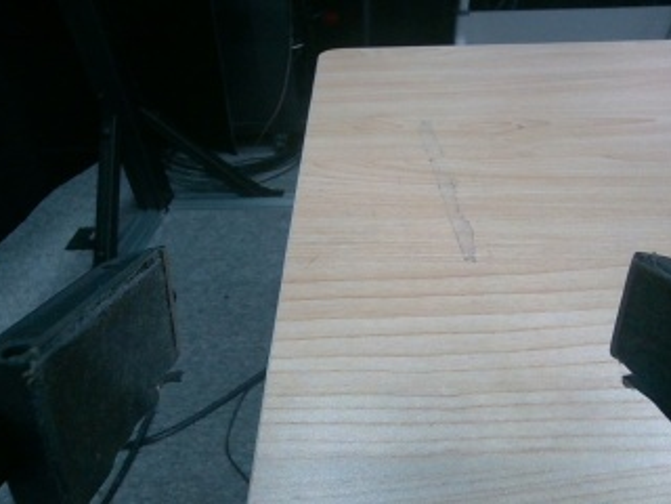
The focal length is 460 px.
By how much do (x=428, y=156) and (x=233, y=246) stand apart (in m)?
0.962

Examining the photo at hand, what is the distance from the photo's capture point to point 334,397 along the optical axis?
0.485 ft

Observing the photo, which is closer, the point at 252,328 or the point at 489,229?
the point at 489,229

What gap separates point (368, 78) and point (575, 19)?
844 millimetres

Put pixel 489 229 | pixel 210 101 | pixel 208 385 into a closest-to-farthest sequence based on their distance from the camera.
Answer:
pixel 489 229, pixel 208 385, pixel 210 101

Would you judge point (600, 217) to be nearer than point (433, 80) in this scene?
Yes

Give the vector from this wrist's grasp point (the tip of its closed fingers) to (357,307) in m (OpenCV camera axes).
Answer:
(-0.005, 0.014, 0.065)

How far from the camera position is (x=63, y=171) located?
53.82 inches

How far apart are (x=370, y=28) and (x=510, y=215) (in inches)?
47.54

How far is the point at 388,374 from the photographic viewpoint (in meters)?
0.154

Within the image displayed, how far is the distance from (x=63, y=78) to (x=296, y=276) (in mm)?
1470

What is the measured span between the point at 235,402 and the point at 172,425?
0.366ft

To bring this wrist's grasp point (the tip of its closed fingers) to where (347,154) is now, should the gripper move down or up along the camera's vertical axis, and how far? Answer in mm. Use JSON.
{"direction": "up", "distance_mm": 66}

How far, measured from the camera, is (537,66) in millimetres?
378

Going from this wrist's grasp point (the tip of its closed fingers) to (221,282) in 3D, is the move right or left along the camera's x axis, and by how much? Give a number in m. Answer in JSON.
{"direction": "left", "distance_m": 0.281}

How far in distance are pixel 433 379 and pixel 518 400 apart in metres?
0.028

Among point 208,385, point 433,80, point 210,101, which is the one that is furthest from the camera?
point 210,101

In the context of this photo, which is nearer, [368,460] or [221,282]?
[368,460]

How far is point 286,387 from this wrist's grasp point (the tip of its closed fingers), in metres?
0.062

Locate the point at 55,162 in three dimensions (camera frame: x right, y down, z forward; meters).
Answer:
(-0.807, -0.257, 1.336)

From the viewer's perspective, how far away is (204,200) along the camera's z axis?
53.09 inches

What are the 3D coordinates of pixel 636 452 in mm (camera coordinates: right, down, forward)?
(88, 58, 128)

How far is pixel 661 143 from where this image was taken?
0.264 m

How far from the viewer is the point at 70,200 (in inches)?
53.25

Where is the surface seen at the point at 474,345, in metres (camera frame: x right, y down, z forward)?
(0.050, 0.033, 0.161)

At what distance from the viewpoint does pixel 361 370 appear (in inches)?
6.14

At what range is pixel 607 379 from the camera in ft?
0.483
